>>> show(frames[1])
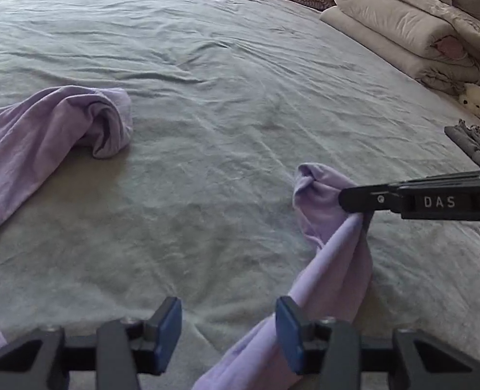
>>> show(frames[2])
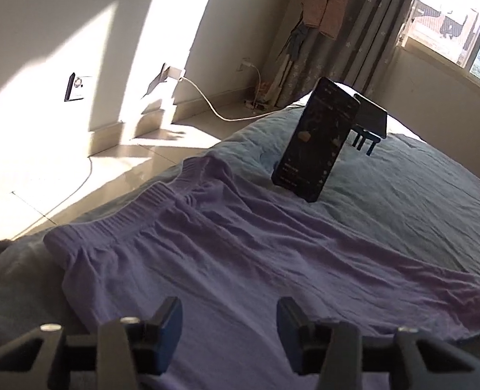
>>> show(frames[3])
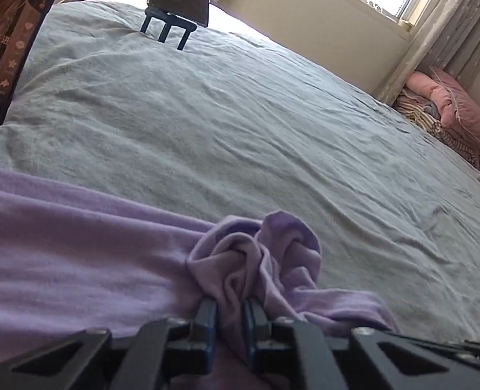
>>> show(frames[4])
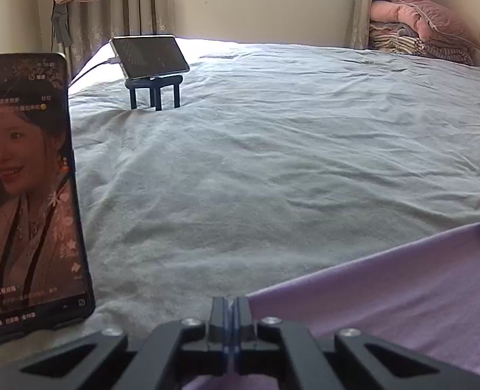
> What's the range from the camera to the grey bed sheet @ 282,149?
41 centimeters.
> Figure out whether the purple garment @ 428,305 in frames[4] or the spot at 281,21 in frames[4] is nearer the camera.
The purple garment @ 428,305 in frames[4].
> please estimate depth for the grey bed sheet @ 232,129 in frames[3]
36 centimeters.
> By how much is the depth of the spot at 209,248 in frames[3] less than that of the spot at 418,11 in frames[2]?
203 centimeters.
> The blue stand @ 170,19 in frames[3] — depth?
54 centimeters.
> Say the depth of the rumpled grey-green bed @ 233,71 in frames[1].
52 centimeters.
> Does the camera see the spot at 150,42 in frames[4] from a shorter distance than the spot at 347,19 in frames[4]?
Yes.
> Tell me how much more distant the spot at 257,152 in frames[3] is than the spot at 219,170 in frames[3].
6 centimeters.
